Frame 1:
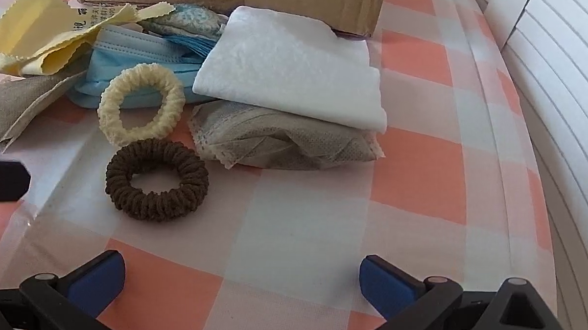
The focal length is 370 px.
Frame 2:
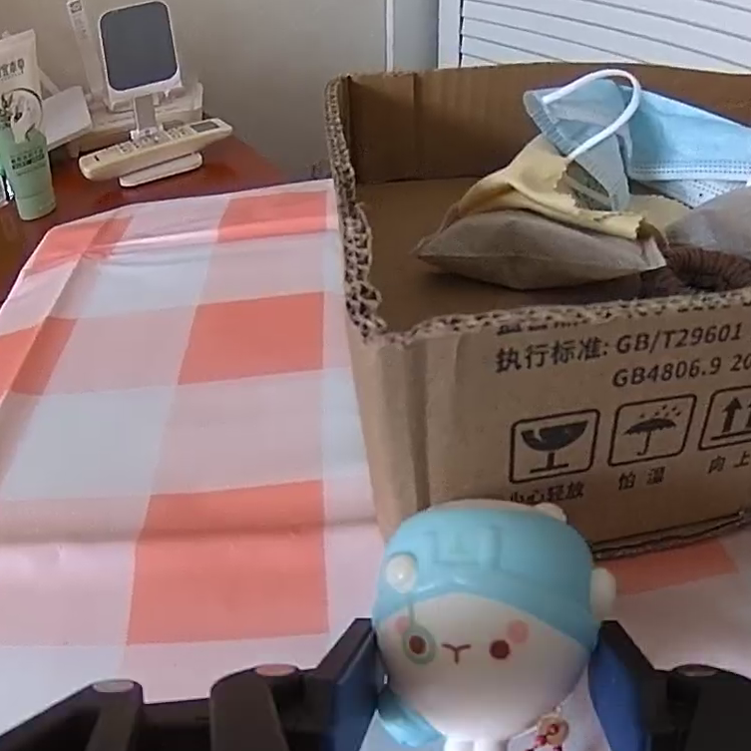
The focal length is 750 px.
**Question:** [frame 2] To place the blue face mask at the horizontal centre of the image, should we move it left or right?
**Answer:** left

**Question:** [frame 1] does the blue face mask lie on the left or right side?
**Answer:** left

